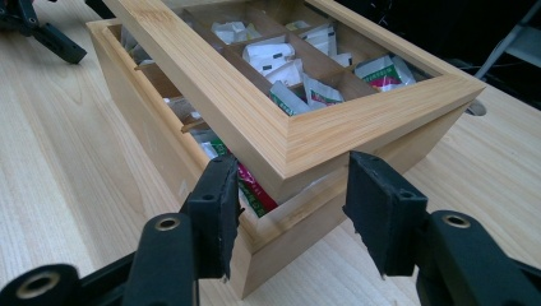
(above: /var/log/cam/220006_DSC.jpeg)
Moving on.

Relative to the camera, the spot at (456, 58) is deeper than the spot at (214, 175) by 182.6 centimetres.
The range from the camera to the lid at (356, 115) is 13.9 centimetres.
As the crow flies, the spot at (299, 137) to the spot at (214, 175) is 3.8 centimetres.
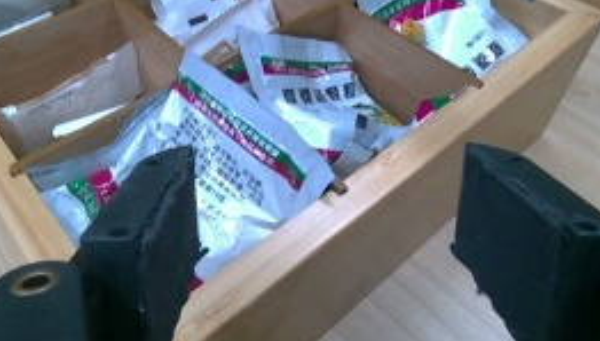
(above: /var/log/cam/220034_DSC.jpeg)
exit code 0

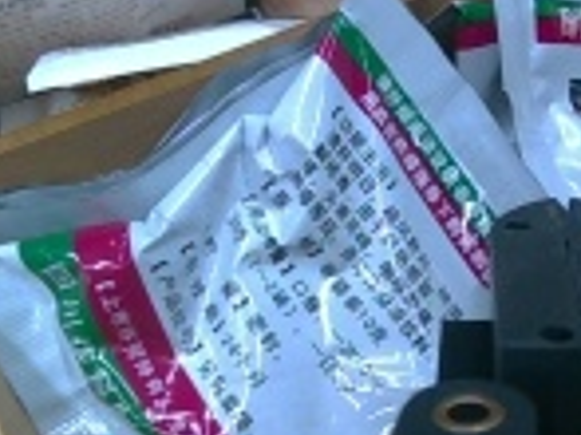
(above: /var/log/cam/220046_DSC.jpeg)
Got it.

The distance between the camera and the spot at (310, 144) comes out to 12.2 centimetres.
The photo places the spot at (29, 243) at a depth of 12.2 centimetres.
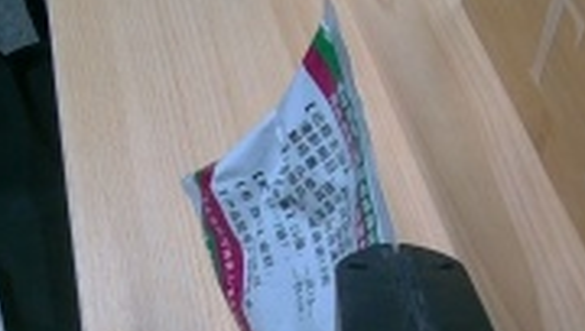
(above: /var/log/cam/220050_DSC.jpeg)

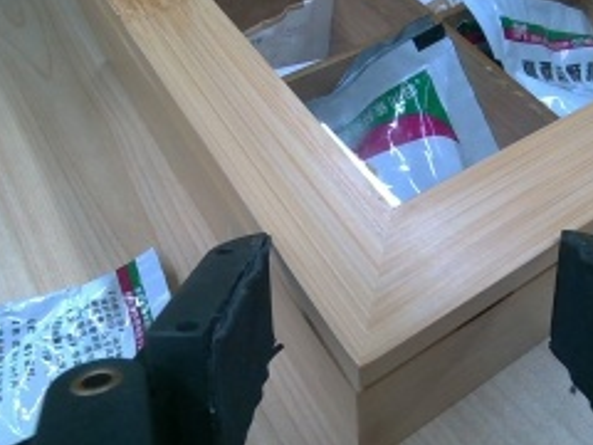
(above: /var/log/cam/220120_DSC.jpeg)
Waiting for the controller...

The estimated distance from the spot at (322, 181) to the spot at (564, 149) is 5.3 centimetres.
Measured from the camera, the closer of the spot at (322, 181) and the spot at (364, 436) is the spot at (322, 181).
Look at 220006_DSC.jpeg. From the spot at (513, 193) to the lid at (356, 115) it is 23.7 centimetres.
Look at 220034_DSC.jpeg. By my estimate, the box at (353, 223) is 14.3 centimetres from the camera.
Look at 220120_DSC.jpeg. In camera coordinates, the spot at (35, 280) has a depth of 21.0 centimetres.
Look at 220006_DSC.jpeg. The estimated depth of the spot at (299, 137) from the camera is 10.6 centimetres.
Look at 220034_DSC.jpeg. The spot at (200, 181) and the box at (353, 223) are 5.5 centimetres apart.
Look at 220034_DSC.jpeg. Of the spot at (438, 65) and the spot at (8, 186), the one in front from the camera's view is the spot at (8, 186).
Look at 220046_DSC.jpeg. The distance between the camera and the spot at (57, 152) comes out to 12.3 centimetres.
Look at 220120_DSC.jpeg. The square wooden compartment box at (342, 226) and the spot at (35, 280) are 14.9 centimetres apart.
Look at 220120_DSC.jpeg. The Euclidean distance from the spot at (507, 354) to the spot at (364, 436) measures 6.2 centimetres.
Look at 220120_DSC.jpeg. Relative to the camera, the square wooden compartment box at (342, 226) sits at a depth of 10.5 centimetres.
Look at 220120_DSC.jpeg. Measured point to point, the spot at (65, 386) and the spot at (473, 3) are 14.7 centimetres apart.
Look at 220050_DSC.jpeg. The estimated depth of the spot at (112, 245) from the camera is 21.7 centimetres.
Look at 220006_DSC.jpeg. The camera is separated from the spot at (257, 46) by 23.7 centimetres.
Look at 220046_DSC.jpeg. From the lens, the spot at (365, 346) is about 12.0 centimetres away.
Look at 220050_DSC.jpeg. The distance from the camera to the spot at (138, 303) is 20.4 centimetres.
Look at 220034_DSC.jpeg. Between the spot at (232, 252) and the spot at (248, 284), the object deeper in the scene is the spot at (232, 252).
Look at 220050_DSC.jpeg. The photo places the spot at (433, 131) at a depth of 23.6 centimetres.
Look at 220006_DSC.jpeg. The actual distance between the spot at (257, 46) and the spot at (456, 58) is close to 220.1 centimetres.
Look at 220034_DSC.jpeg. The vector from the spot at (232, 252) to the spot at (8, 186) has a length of 7.0 centimetres.
